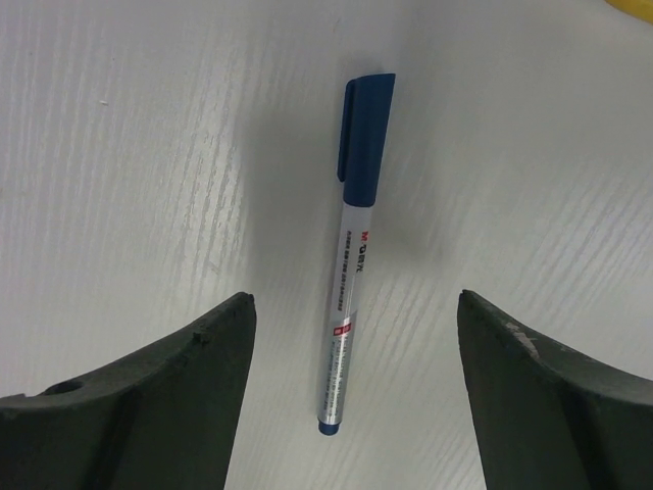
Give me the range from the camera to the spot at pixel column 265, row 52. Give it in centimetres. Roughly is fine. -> 14 centimetres
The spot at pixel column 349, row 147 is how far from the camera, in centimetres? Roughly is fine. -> 14 centimetres
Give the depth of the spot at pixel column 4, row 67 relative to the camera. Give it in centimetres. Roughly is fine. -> 14 centimetres
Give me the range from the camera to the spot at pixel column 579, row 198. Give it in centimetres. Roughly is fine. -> 15 centimetres
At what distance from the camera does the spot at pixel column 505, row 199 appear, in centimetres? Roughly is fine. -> 15 centimetres
